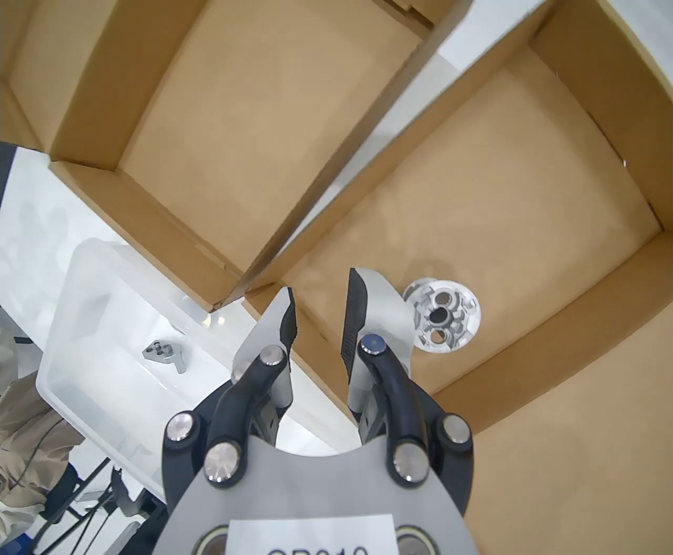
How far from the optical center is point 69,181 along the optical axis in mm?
214

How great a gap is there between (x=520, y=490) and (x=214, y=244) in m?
0.36

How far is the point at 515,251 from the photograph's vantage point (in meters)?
0.22

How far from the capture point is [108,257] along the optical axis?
19.0 cm

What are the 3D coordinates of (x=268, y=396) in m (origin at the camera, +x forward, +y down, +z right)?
(0.078, 0.038, -0.019)

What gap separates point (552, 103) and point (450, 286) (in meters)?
0.17

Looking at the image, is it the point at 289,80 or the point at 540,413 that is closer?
the point at 540,413

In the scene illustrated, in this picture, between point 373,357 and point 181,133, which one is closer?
point 373,357

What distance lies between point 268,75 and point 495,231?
255 millimetres

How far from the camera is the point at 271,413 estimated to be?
8.1cm

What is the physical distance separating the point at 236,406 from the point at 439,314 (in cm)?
17.3

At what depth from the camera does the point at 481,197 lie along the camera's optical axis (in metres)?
0.21

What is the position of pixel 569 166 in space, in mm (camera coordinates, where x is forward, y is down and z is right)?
(195, -88, 201)

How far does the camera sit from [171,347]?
0.30m

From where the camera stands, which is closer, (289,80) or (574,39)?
(574,39)

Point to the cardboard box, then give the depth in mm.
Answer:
(526, 158), 201 mm

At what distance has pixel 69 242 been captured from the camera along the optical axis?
1.070 ft

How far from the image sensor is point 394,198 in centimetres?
22.9
